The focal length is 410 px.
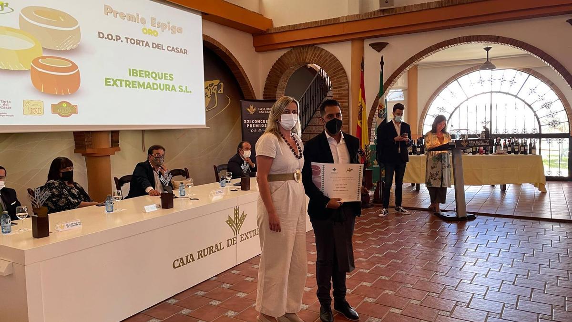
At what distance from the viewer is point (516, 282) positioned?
3500mm

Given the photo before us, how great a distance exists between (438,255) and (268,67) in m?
5.45

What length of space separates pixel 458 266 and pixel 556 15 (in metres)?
4.34

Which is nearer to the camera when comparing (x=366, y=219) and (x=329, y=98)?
(x=366, y=219)

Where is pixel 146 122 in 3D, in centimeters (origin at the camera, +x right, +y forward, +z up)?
(-196, 574, 54)

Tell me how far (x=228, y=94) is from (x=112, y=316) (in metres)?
6.05

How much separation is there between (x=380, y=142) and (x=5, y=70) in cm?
484

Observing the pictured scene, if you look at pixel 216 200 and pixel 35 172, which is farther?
pixel 35 172

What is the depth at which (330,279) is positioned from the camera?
2846mm

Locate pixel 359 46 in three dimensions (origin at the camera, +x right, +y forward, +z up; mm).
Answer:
(1344, 7438, 2096)

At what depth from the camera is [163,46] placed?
233 inches

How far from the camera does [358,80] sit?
296 inches

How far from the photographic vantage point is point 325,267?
2.80 meters

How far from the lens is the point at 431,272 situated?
12.4 feet

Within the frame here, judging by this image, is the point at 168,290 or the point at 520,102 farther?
the point at 520,102

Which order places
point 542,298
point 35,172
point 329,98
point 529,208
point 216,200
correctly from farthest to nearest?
point 329,98, point 529,208, point 35,172, point 216,200, point 542,298

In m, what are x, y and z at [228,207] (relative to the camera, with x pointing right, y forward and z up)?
(-0.55, 3.90, -0.44)

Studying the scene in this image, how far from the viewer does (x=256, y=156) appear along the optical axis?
8.56 ft

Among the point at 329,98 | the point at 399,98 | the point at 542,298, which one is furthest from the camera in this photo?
the point at 399,98

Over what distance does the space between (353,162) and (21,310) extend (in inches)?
87.4

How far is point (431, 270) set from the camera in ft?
12.6

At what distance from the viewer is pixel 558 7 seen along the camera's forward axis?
574 cm

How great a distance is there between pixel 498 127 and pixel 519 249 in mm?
8189
